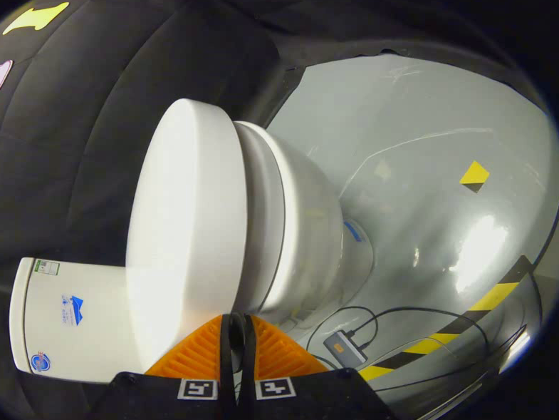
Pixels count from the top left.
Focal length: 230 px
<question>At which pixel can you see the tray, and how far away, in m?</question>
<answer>can't see any tray</answer>
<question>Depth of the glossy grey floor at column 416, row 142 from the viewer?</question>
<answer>0.452 meters</answer>
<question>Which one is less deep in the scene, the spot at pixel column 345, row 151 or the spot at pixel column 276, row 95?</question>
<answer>the spot at pixel column 345, row 151</answer>
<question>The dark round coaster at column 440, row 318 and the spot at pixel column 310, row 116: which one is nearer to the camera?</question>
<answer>dark round coaster not found</answer>
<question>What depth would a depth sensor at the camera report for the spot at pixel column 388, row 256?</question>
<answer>0.456 meters</answer>
